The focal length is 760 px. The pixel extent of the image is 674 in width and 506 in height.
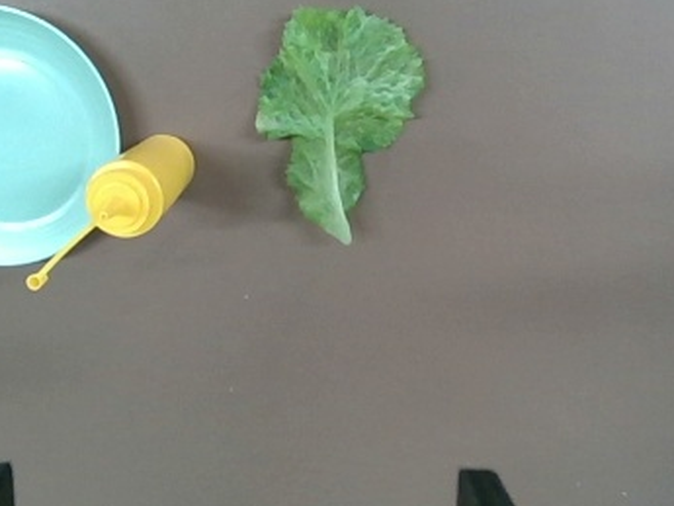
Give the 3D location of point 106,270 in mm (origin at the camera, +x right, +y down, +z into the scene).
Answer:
(-189, 14, 609)

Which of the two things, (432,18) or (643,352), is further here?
(643,352)

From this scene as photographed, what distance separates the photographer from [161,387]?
63.9cm

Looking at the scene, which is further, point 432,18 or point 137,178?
point 432,18

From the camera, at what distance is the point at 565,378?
64.2 centimetres

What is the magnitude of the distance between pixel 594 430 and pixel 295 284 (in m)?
0.281

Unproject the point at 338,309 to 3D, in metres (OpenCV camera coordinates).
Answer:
(0.001, 0.045, 0.622)

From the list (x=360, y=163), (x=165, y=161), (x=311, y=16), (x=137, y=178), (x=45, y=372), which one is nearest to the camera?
(x=137, y=178)

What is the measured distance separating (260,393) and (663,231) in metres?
0.349

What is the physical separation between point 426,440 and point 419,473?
3.2 centimetres

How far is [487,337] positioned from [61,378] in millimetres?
358

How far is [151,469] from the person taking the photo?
661 mm

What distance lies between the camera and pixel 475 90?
57.5 centimetres

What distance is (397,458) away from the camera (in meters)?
0.661

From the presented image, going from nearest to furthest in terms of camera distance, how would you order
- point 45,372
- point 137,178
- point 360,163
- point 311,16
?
point 137,178
point 311,16
point 360,163
point 45,372

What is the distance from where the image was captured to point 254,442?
655 mm

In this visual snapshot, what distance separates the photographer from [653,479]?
0.670 meters

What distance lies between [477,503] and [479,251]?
48.5cm

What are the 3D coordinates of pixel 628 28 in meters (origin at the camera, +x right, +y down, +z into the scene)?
(0.215, -0.167, 0.562)

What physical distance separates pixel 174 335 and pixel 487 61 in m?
0.331

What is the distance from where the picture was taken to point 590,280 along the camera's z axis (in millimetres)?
618

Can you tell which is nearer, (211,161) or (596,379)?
(211,161)

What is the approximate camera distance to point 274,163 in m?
0.588
